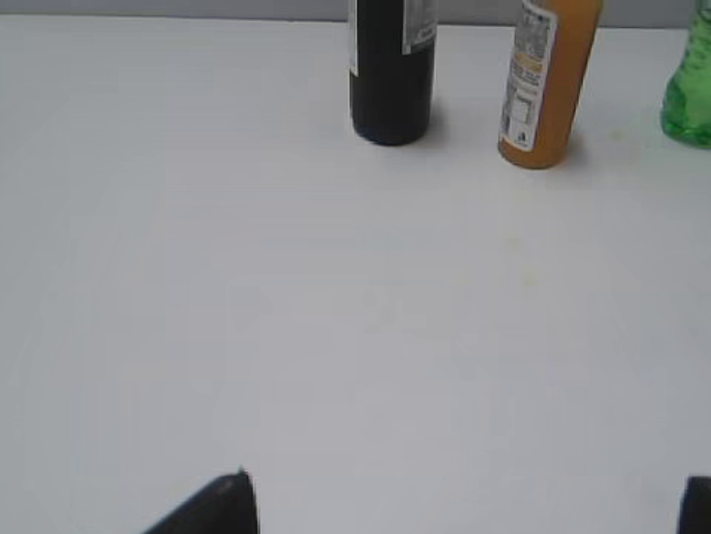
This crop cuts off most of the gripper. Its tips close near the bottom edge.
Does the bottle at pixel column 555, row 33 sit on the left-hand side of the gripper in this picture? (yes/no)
no

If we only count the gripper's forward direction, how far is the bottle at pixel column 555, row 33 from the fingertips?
38.8 centimetres

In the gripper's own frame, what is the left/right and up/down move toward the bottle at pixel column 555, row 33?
right: 5.9 centimetres / up: 8.2 centimetres

